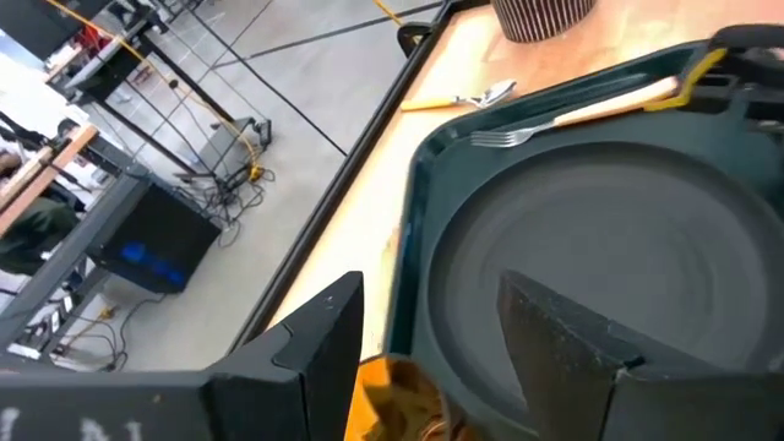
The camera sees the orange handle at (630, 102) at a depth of 29.6 centimetres.
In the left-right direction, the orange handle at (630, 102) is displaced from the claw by 16.6 centimetres right.
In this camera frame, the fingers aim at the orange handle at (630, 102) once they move up.
